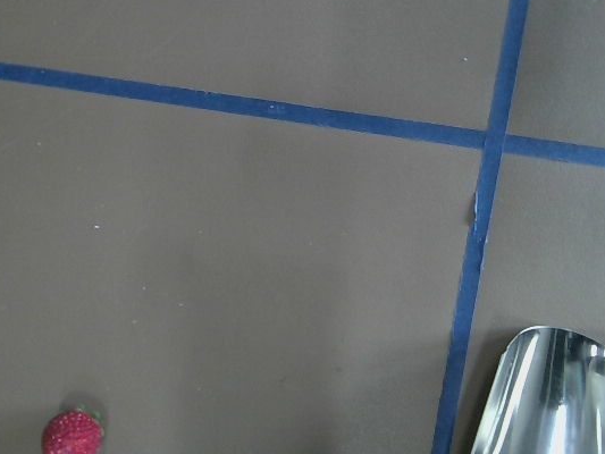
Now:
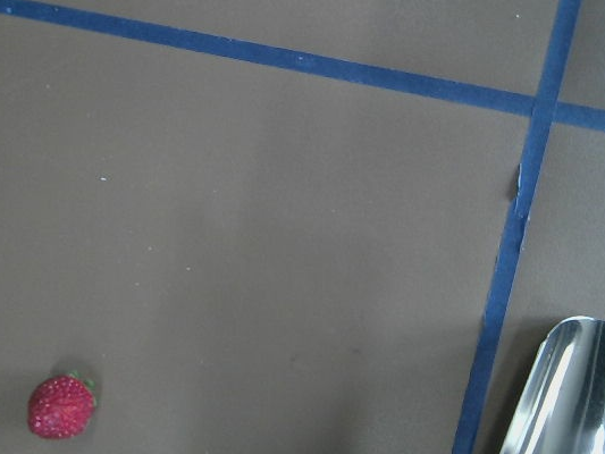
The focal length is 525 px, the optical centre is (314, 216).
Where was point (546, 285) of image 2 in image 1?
[505, 300]
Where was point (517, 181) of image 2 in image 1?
[473, 207]
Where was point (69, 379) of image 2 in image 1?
[78, 413]
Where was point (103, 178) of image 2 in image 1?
[96, 226]
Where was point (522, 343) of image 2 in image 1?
[488, 353]
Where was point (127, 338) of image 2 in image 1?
[129, 372]
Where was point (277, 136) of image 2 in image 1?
[255, 179]
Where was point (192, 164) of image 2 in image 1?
[178, 208]
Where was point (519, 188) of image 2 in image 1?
[476, 214]
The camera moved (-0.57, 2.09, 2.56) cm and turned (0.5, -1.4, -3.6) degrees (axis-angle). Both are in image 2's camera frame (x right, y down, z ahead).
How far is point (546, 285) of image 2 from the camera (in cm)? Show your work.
Same point in image 1: (505, 300)
Lens distortion: small
Corrected for the turn = (505, 300) rotated by (-0.5, 1.4, 3.6) degrees = (514, 318)
Parallax in y = 318 - 285 = 33 px
Pixels from centre = 318 - 216 = 102 px
Depth = (focal length * move down - pixels from centre * move ahead) / parallax = (525 * 2.09 - 102 * 2.56) / 33 = (1097.25 - 261.12) / 33 = 836.13 / 33 = 25.3 cm
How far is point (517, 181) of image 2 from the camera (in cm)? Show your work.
Same point in image 1: (473, 207)
Lens distortion: small
Corrected for the turn = (473, 207) rotated by (-0.5, 1.4, 3.6) degrees = (487, 222)
Parallax in y = 222 - 181 = 41 px
Pixels from centre = 222 - 216 = 6 px
Depth = (focal length * move down - pixels from centre * move ahead) / parallax = (525 * 2.09 - 6 * 2.56) / 41 = (1097.25 - 15.36) / 41 = 1081.89 / 41 = 26.4 cm
